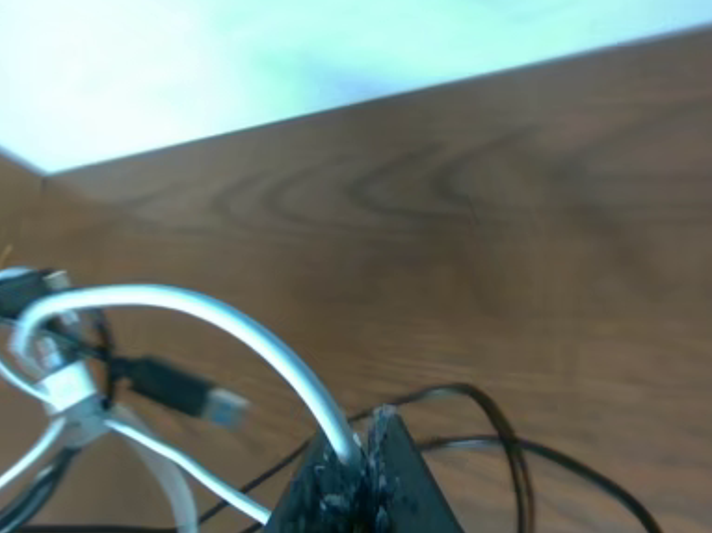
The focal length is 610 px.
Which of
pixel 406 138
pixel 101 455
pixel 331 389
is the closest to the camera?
pixel 331 389

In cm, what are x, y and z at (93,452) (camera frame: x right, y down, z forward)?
(-27.9, 19.8, 63.7)

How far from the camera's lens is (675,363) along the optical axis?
35.3cm

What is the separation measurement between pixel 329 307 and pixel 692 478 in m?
0.296

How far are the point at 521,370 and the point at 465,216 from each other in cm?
13.6

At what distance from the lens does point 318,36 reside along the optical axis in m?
0.541

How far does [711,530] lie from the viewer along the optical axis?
312mm

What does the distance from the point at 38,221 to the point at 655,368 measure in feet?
3.085

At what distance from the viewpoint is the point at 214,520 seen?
504 millimetres

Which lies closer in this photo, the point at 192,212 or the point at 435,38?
the point at 435,38

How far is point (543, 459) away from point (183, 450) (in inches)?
13.21

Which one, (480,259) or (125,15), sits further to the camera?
(125,15)

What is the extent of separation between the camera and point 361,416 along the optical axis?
461 millimetres

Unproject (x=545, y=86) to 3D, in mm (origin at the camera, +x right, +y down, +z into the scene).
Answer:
(154, -146, 489)

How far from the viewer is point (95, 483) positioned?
61.5cm

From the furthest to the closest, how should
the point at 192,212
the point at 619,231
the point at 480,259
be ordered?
the point at 192,212 > the point at 480,259 > the point at 619,231

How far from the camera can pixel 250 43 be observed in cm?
57.2

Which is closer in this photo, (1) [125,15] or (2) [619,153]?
(2) [619,153]

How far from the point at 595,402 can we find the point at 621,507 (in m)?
0.061

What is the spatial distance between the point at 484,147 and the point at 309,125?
223 millimetres

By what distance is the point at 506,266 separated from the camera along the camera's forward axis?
0.442 m

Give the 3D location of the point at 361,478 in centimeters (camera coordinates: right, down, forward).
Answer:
(0.1, 2.8, 8.0)

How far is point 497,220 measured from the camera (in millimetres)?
462
